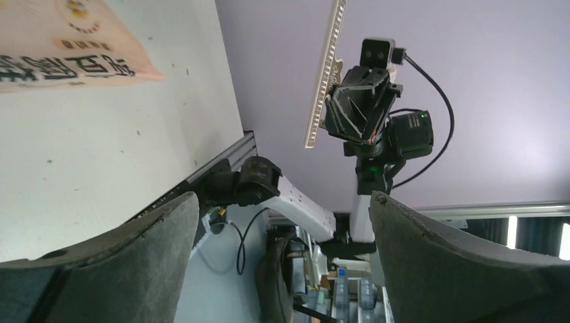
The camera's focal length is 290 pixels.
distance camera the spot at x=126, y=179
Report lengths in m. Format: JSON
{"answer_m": 0.403}

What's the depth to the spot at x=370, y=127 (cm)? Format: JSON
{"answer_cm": 35.5}

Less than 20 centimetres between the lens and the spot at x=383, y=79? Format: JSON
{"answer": false}

